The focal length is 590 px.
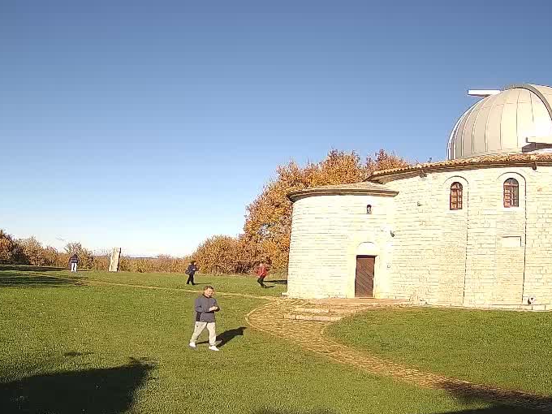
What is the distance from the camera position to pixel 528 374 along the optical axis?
1261cm

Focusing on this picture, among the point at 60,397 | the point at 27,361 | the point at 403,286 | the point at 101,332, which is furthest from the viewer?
the point at 403,286

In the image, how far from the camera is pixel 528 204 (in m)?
22.9

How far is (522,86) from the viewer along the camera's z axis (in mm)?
26146

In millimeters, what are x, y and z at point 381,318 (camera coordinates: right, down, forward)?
(3448, 3666, 19755)

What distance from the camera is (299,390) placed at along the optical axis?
33.3ft

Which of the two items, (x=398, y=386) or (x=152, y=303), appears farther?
(x=152, y=303)

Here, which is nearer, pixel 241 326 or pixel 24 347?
pixel 24 347

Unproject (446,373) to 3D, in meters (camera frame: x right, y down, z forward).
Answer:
(3.58, 3.51, 12.75)

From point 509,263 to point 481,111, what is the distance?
7.24 meters

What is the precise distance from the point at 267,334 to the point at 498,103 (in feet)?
51.4

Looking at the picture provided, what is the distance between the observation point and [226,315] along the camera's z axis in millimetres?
19869

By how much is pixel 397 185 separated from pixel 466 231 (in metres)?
4.03

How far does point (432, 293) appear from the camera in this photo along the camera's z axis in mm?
24289

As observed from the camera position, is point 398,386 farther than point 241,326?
No

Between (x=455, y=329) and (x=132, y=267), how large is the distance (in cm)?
4384

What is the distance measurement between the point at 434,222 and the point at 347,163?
78.3 feet

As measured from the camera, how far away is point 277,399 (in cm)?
938

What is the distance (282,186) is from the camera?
160 ft

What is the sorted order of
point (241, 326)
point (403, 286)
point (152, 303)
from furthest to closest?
point (403, 286), point (152, 303), point (241, 326)

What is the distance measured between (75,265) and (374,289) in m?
23.8

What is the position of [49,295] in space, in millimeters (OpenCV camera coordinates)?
(-8332, 3224, 21405)

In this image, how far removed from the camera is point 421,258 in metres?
24.9
